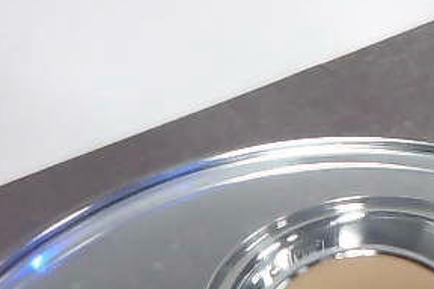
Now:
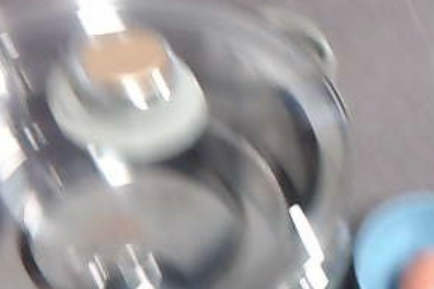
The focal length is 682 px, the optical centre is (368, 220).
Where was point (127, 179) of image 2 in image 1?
out of view
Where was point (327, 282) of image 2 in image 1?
out of view
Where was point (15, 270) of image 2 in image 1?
out of view
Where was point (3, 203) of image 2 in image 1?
out of view
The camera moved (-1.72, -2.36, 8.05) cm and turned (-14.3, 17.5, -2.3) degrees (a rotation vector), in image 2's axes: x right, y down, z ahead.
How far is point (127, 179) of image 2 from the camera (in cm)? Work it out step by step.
Same point in image 1: out of view, so can't triangulate
Depth ~ 46.7 cm
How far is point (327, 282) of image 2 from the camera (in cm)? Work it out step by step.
Same point in image 1: out of view, so can't triangulate
Depth ~ 37.7 cm
